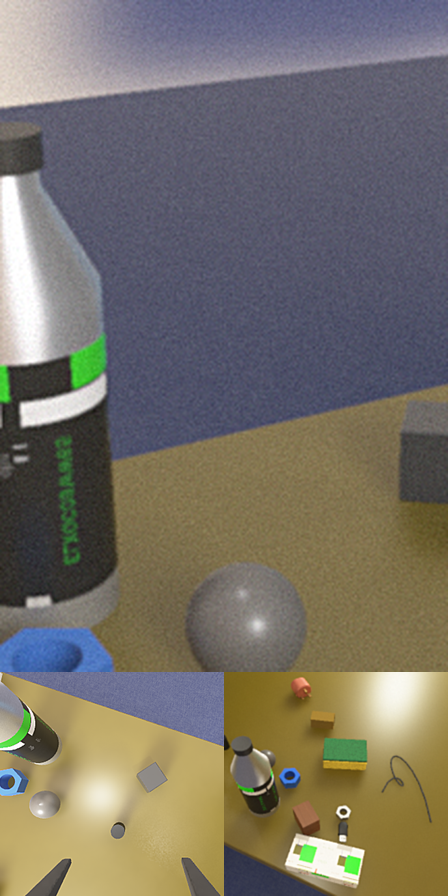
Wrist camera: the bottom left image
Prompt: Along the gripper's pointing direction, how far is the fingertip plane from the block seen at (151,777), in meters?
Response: 0.16 m

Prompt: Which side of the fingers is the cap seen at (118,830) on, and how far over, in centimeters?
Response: 2 cm to the left

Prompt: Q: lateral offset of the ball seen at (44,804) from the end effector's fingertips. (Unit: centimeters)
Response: 13 cm to the left

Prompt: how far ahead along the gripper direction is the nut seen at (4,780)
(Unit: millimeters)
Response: 172 mm

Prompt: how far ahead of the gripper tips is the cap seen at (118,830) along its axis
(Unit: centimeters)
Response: 13 cm

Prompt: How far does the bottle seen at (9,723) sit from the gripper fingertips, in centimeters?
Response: 17 cm

